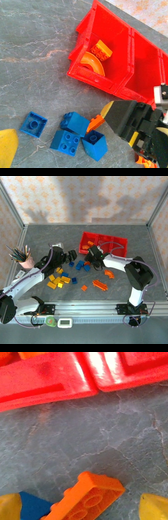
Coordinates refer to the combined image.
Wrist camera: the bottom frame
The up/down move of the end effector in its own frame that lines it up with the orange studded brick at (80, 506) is 1.6cm down.
